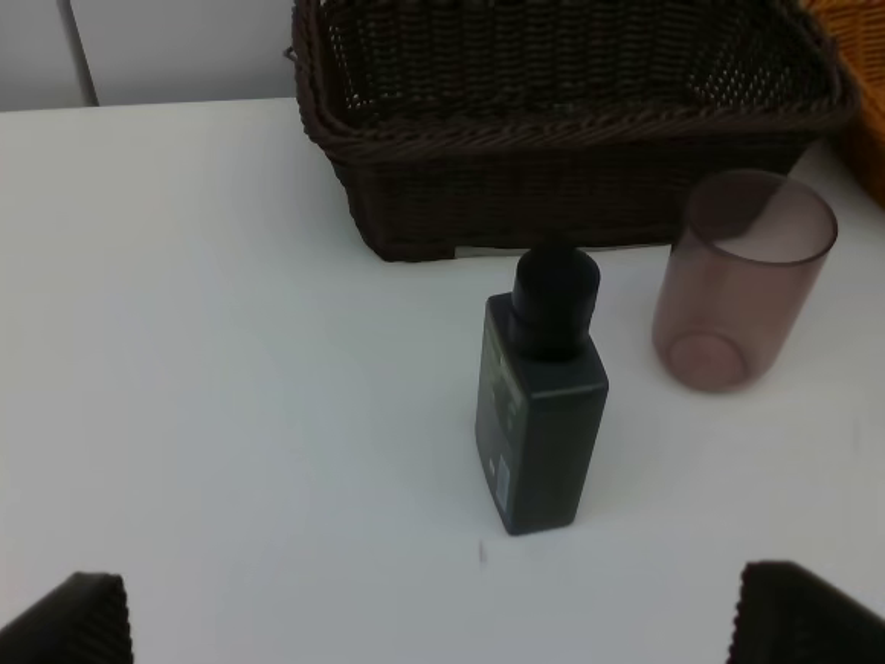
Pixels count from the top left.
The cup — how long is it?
about 112 mm

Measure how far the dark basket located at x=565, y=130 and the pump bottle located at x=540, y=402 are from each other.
about 173 mm

